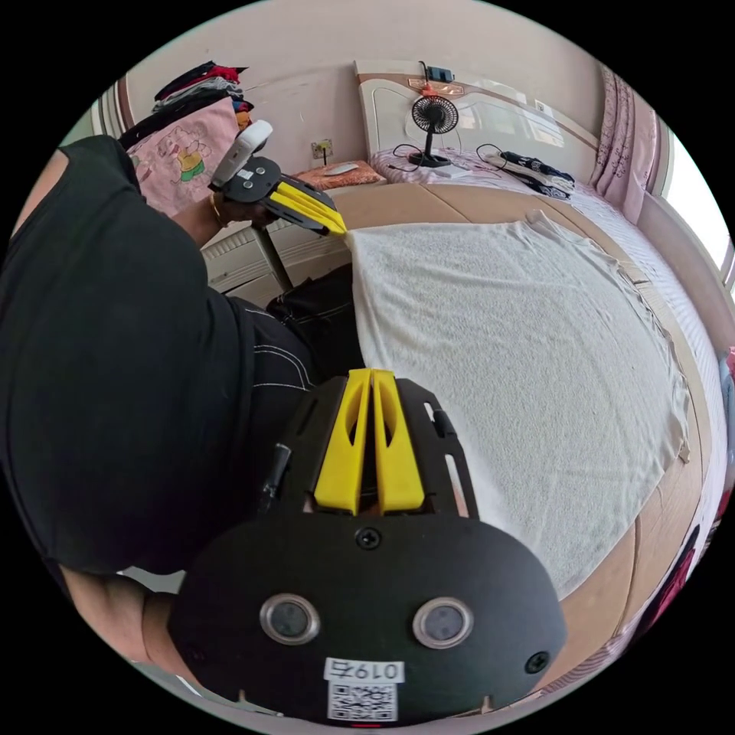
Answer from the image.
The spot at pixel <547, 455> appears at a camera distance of 167 millimetres.
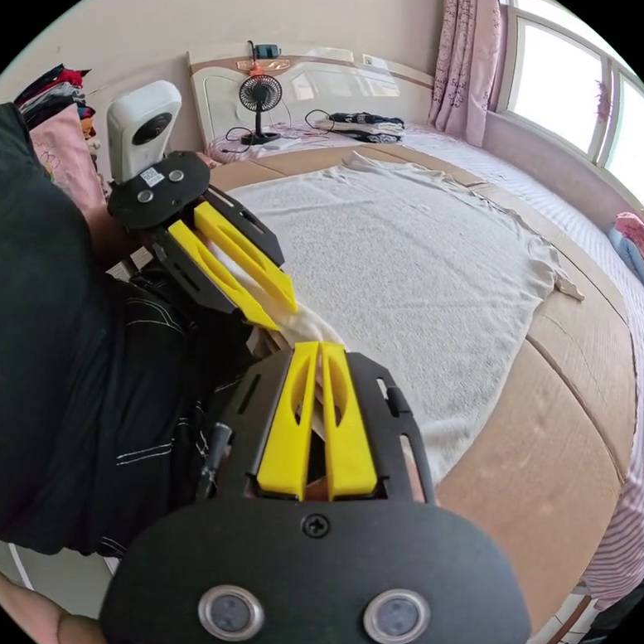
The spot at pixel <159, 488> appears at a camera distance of 160 millimetres.
